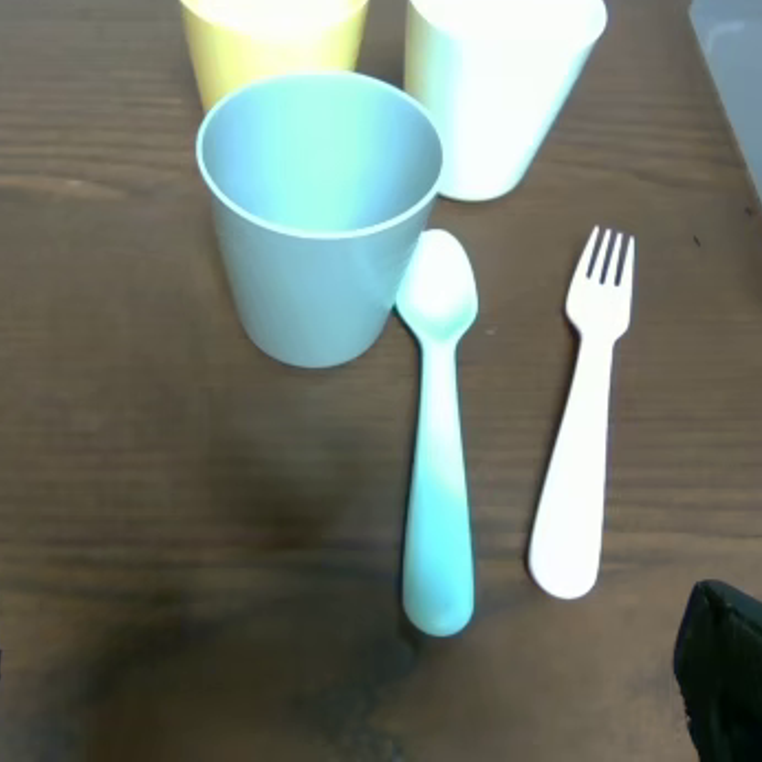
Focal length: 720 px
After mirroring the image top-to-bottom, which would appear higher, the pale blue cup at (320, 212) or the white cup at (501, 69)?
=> the pale blue cup
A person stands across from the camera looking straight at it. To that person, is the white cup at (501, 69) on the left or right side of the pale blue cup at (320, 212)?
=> left
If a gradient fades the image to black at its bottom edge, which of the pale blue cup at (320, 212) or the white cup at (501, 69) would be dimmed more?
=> the pale blue cup
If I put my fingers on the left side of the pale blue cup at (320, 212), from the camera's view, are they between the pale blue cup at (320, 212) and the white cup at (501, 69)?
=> no
